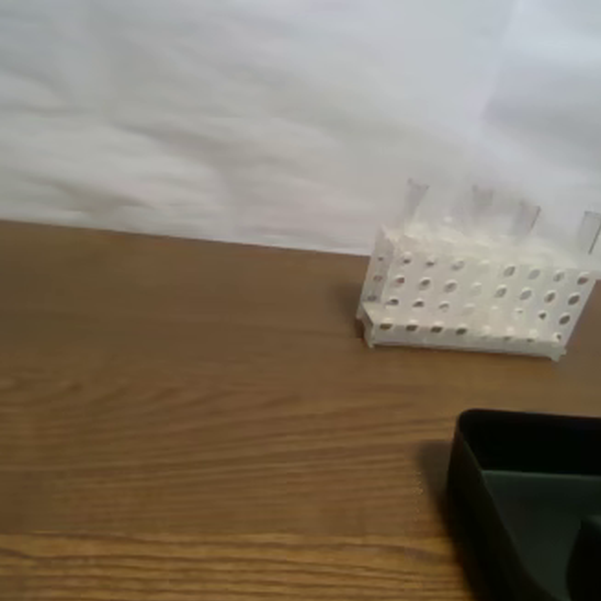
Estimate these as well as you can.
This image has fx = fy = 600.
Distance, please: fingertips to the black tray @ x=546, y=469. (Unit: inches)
14

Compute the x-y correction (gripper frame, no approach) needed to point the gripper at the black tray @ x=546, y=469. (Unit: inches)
right by 6 / down by 7

